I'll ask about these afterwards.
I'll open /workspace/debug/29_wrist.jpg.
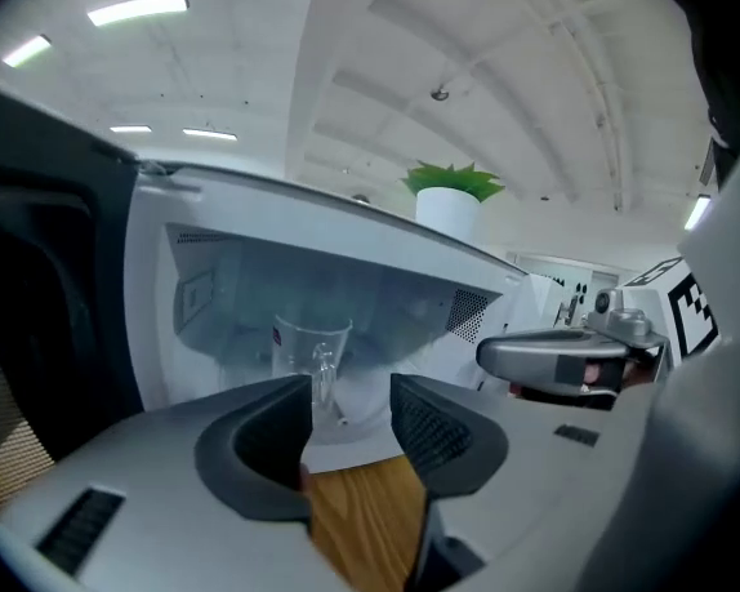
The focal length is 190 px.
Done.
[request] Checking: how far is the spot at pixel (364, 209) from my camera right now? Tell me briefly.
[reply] Estimated at 10.1 cm.
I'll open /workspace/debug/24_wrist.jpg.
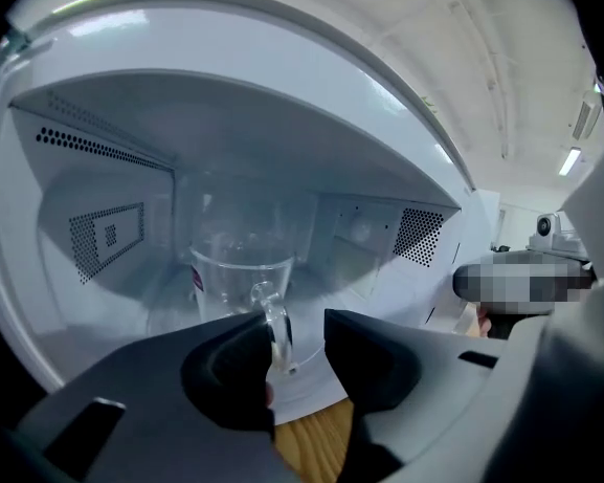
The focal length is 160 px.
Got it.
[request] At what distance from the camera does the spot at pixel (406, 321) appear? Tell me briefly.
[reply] Estimated at 17.0 cm.
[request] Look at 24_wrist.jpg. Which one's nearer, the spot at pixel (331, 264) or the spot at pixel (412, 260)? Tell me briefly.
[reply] Closer: the spot at pixel (412, 260)
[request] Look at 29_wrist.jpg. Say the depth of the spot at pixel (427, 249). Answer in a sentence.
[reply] I'd estimate 12.8 cm.
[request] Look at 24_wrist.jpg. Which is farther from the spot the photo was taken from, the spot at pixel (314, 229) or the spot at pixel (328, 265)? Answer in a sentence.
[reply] The spot at pixel (314, 229) is the more distant one.
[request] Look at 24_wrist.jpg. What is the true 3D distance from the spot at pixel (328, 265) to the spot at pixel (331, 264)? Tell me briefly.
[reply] Close to 0.9 cm.
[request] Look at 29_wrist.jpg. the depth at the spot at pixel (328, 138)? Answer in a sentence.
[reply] I'd say 386.6 cm.
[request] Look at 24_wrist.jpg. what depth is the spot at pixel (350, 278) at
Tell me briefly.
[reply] Maybe 25.8 cm.
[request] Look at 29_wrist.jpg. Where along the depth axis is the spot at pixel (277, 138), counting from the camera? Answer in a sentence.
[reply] The spot at pixel (277, 138) sits about 368.4 cm away.
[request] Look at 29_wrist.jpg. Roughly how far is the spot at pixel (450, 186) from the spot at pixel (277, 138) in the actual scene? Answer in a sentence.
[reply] It comes to 561.5 cm.
